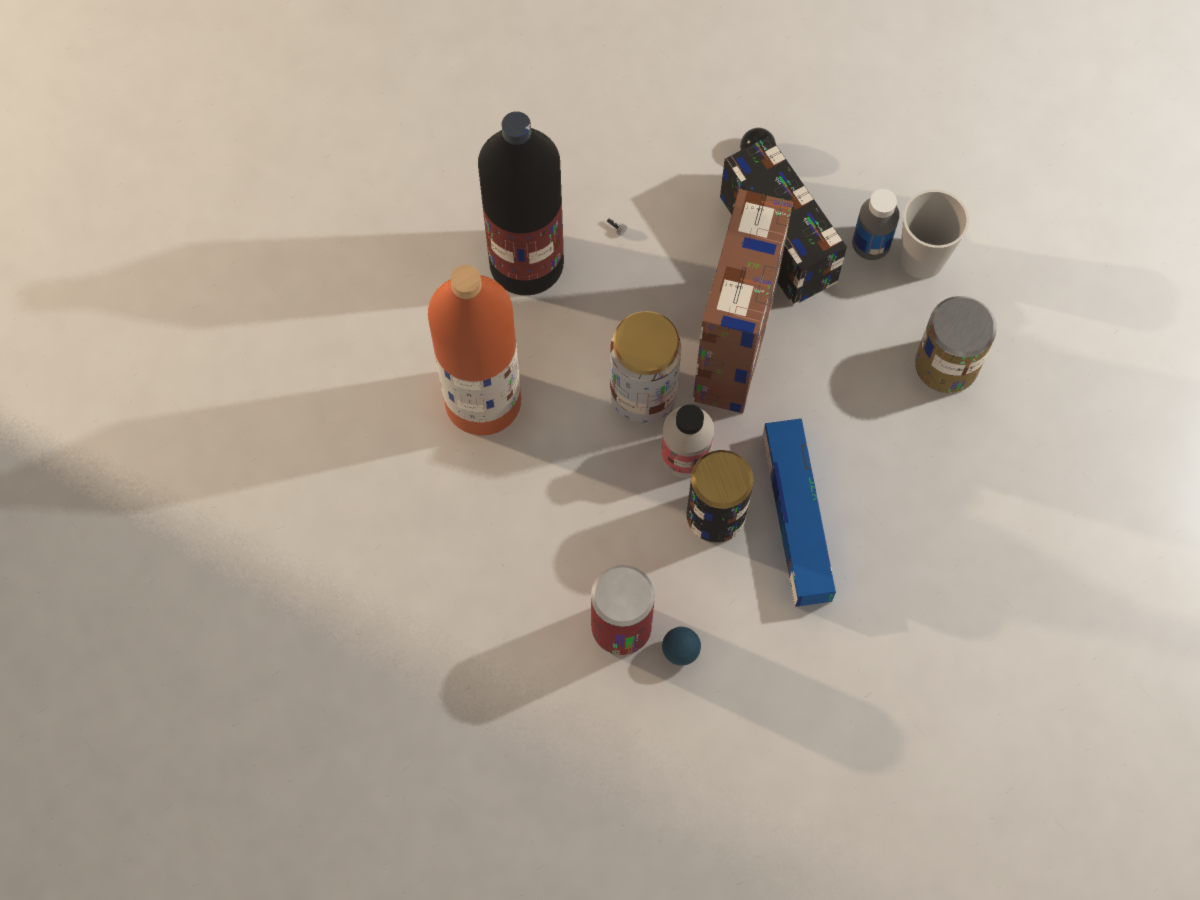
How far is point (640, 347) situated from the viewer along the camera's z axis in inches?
80.61

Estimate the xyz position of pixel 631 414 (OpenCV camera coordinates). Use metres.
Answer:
(0.036, -0.040, 2.152)

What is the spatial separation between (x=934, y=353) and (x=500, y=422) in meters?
0.489

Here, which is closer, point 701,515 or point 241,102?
point 701,515

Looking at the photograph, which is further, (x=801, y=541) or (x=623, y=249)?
(x=623, y=249)

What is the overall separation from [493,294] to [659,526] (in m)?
0.355

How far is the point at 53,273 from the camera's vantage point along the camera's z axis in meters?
2.242

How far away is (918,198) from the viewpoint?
2.172 m

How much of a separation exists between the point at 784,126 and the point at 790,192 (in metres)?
0.170

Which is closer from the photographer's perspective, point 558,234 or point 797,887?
point 797,887

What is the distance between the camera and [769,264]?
200.7 cm

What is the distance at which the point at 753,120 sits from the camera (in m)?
2.318

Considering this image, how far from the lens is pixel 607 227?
2.265 metres

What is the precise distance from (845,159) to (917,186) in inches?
3.63

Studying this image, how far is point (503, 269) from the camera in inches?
86.03

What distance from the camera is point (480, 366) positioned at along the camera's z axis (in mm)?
1990

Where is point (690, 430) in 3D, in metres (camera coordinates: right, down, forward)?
(0.097, -0.021, 2.050)
